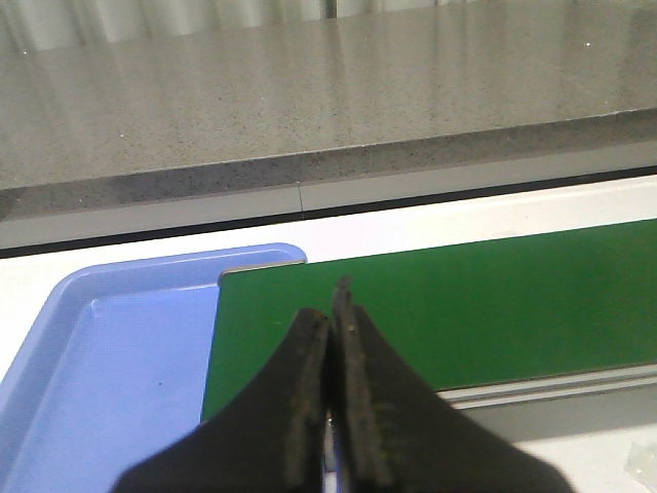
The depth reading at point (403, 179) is 62 cm.
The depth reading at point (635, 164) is 64 cm.
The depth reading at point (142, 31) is 112 cm.
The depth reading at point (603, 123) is 59 cm.
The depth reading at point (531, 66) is 73 cm.
